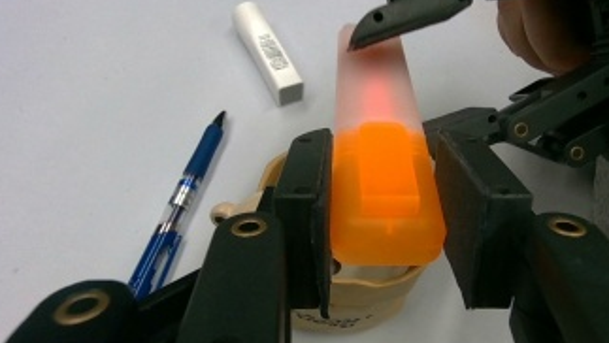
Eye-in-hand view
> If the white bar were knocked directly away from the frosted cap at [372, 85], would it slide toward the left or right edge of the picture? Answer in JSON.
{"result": "left"}
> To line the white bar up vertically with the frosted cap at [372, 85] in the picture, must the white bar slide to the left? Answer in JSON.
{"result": "no"}
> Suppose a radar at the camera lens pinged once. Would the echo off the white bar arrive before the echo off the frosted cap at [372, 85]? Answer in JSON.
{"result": "no"}
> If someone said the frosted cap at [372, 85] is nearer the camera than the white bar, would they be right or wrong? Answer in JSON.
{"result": "right"}
